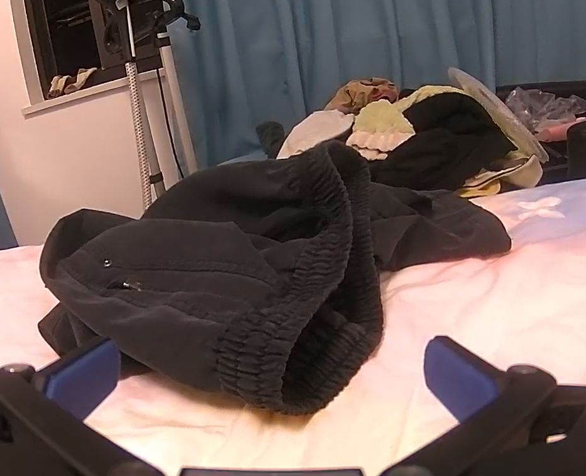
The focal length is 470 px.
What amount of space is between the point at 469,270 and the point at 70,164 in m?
1.67

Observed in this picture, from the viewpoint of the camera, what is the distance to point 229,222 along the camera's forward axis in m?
0.45

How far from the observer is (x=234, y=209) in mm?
452

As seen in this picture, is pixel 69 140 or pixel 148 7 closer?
pixel 148 7

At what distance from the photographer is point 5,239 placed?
70.83 inches

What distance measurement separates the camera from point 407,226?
0.46 m

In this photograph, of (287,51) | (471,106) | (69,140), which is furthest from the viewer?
(69,140)

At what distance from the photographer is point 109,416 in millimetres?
322

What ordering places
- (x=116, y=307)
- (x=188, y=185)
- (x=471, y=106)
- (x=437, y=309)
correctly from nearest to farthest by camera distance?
(x=116, y=307) < (x=437, y=309) < (x=188, y=185) < (x=471, y=106)

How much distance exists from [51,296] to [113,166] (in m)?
1.28

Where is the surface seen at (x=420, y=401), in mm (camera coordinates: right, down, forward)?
(89, 114, 304)

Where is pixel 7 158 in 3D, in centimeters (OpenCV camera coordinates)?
(-120.1, -33.3, 169.7)

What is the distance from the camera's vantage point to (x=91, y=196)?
1729 mm

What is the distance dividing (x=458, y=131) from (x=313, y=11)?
0.65 m

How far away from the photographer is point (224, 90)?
1.49 m

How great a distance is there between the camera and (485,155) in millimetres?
1061

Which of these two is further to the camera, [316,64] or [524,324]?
[316,64]

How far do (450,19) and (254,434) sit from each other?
1.45 m

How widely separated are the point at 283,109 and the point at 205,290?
1264 mm

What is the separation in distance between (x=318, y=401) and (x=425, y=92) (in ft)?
3.39

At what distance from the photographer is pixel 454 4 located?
1.33m

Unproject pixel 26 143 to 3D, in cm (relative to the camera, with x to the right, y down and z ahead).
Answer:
(-108.8, -38.5, 167.1)

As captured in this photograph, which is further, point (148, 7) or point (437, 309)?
point (148, 7)
